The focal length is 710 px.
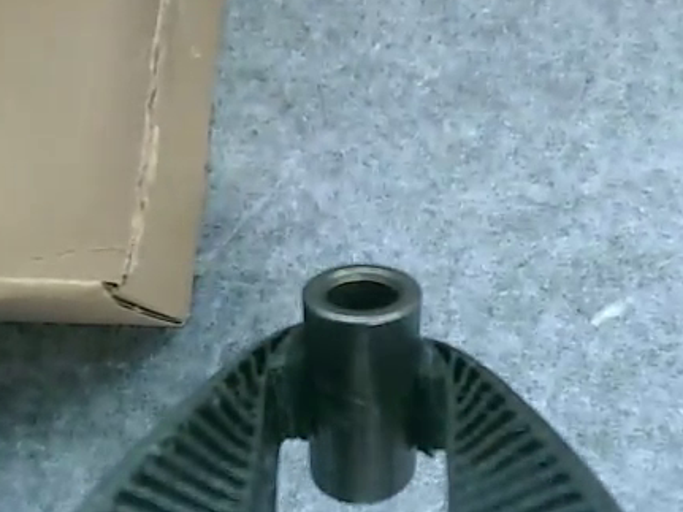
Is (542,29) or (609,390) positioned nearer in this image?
(609,390)

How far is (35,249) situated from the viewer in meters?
0.21

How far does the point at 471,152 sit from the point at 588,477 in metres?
0.13

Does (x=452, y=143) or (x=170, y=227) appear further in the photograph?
(x=452, y=143)

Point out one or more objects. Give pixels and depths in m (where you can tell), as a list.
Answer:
- black sleeve (362, 311)
- box (187, 72): 0.183 m

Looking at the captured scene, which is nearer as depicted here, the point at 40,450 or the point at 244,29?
the point at 40,450

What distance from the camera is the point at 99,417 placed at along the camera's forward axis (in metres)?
0.20

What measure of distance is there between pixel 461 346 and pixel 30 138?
14.0cm

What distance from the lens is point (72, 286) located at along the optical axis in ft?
0.51

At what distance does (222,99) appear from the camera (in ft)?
0.72

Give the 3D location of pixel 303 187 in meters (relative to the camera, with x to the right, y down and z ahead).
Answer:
(-0.011, -0.020, 0.210)

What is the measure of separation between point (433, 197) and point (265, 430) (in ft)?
0.38

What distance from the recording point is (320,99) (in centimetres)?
21.6

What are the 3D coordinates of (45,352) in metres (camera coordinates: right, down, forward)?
(-0.081, 0.026, 0.207)

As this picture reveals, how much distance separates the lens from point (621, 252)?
0.20m

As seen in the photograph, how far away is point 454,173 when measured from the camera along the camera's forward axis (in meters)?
0.21

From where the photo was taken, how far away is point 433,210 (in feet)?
0.67

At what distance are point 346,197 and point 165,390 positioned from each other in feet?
0.24
